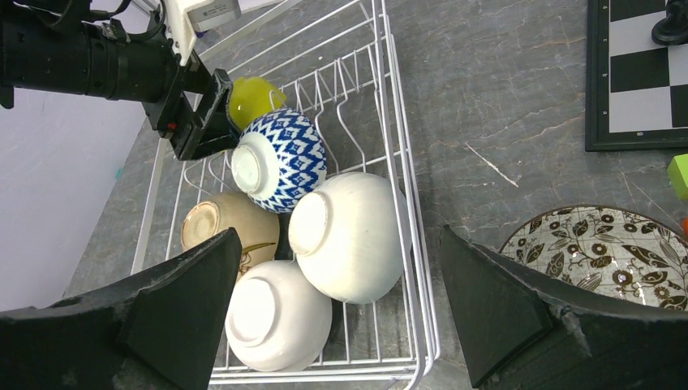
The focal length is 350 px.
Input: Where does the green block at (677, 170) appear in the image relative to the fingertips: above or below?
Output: above
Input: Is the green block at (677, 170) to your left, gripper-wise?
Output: nope
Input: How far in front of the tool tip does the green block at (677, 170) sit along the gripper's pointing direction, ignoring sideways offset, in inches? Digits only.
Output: 3.3
